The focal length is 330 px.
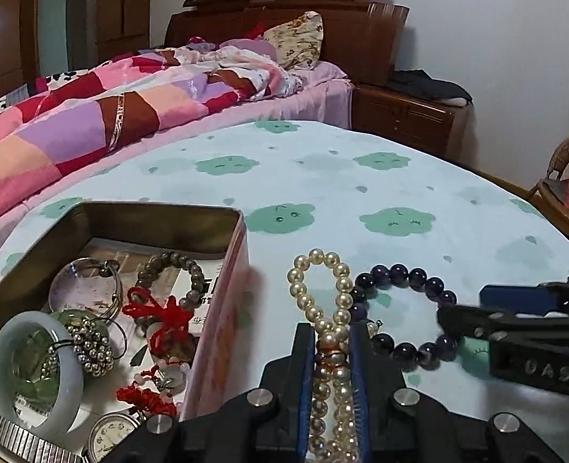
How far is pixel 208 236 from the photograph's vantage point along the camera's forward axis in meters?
0.235

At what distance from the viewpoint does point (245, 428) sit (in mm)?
66

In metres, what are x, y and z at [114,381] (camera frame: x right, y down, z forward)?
(-0.098, 0.081, 0.153)

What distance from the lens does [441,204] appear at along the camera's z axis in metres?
0.305

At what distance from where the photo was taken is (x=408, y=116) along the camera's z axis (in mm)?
1407

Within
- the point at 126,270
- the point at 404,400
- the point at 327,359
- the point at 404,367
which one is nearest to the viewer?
the point at 404,400

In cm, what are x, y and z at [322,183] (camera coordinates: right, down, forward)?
(3.8, -4.9, 33.6)

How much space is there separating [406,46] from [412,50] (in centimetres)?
4.2

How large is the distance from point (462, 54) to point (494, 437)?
190.3cm

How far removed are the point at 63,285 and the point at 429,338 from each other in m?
0.262

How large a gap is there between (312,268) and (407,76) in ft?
5.514

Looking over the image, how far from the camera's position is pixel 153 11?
2.724 meters

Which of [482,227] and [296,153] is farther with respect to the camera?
[296,153]

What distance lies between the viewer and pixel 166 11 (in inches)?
102.75

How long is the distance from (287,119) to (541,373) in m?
1.259

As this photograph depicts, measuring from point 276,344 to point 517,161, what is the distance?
187.4 centimetres

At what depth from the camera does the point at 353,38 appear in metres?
1.514

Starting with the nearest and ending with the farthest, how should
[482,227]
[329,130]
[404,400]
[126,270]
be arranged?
[404,400]
[126,270]
[482,227]
[329,130]

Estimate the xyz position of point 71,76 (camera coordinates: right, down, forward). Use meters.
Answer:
(-1.373, -0.970, 1.582)

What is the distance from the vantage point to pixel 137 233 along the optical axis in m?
0.243

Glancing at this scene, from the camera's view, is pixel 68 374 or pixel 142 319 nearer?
pixel 68 374

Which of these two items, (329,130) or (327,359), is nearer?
(327,359)

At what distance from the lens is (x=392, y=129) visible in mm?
1490
